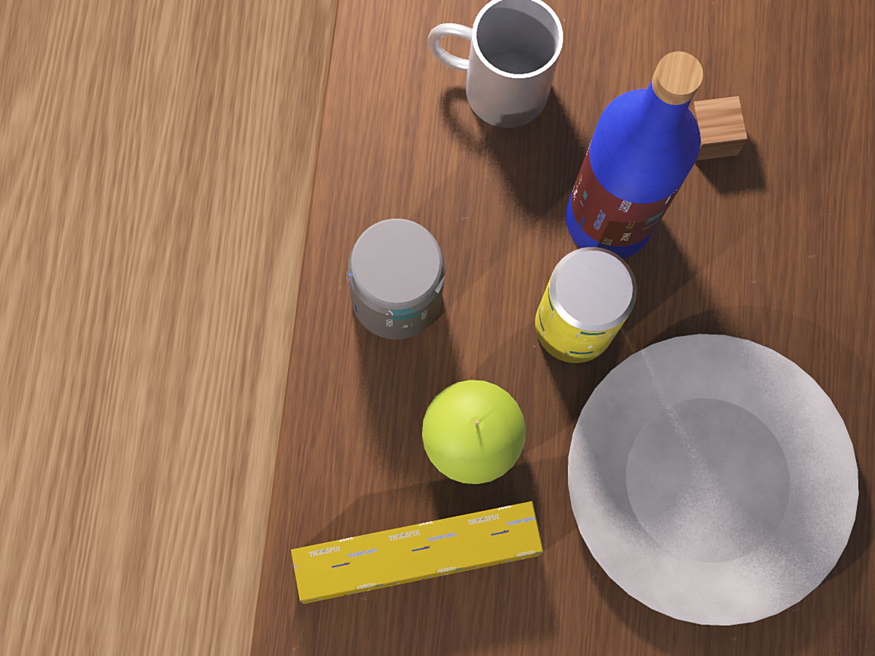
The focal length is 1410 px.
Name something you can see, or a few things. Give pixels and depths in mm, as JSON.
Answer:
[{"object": "plate", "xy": [713, 479], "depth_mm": 1149}, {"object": "jar", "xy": [396, 278], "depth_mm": 1073}]

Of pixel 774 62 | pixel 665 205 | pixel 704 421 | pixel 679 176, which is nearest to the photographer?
pixel 679 176

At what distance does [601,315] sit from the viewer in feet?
3.46

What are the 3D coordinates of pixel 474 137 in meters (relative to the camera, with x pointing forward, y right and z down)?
(1.216, 0.032, -0.164)

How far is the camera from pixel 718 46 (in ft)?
4.08

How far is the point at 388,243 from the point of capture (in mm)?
1079

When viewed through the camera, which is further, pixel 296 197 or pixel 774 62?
pixel 296 197

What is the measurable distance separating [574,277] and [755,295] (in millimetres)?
209

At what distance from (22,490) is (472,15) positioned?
1051 millimetres

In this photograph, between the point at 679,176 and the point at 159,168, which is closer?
the point at 679,176

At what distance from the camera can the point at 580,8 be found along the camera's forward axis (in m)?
1.25

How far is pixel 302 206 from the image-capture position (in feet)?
6.74

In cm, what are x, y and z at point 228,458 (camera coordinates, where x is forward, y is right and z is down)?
(196.5, -29.0, 18.2)

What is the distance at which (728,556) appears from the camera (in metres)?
1.14

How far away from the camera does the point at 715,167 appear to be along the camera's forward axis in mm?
1216

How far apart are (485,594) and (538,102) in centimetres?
40.9

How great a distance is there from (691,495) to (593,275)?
21.3 centimetres

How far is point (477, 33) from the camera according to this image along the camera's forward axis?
115.3cm
